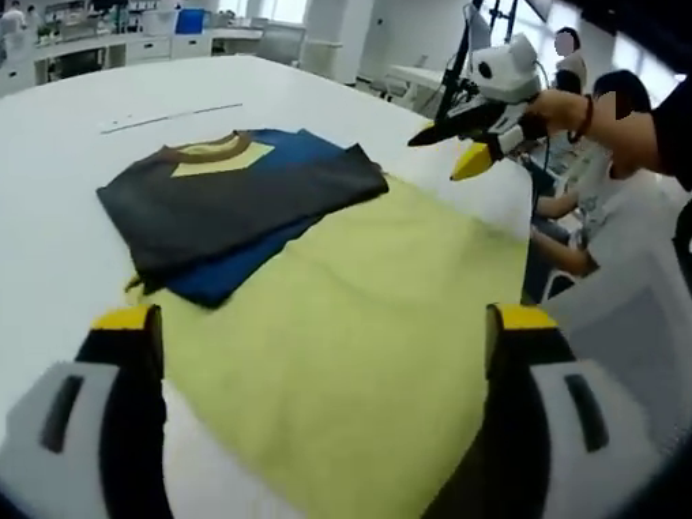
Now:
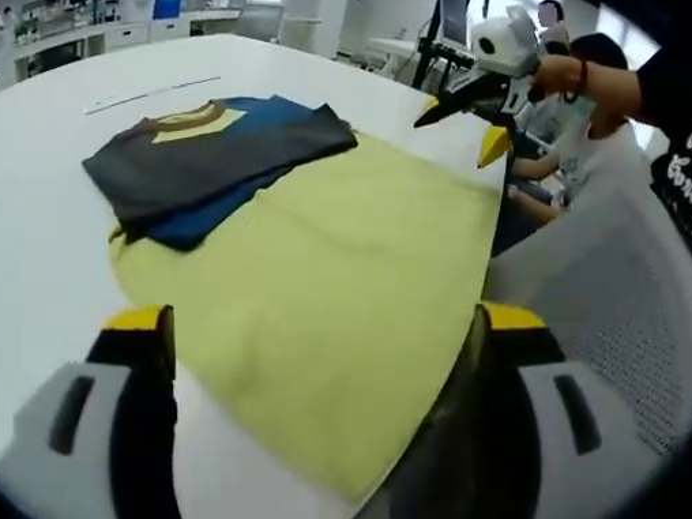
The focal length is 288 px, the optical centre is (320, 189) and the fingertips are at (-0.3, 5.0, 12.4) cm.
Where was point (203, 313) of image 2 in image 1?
[230, 379]
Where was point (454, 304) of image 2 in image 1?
[475, 366]
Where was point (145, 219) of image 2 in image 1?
[164, 270]
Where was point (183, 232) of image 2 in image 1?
[207, 286]
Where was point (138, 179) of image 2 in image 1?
[157, 219]
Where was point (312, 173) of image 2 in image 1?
[343, 222]
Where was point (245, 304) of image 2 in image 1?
[275, 370]
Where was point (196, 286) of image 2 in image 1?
[222, 350]
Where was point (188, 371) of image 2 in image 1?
[214, 436]
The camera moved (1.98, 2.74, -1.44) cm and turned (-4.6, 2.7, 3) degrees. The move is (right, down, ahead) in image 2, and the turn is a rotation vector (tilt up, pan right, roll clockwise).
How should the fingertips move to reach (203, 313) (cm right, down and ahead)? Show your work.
Match in image 1: (230, 379)
Lens distortion: too large to triangulate
Depth by eye ≈ 16.5 cm
Right of the camera ≈ -7.6 cm
Down from the camera ≈ 8.2 cm
Offset = (right, down, depth) − fingertips = (-7.6, 8.2, 16.5) − (-0.3, 5.0, 12.4) = (-7.3, 3.2, 4.1) cm
If I closed now, would that point be between the fingertips? no
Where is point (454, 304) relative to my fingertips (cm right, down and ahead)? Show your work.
Match in image 1: (475, 366)
Lens distortion: too large to triangulate
Depth by eye ≈ 20.0 cm
Right of the camera ≈ 10.8 cm
Down from the camera ≈ 9.3 cm
Offset = (right, down, depth) − fingertips = (10.8, 9.3, 20.0) − (-0.3, 5.0, 12.4) = (11.1, 4.3, 7.6) cm
If I closed now, would that point be between the fingertips? no
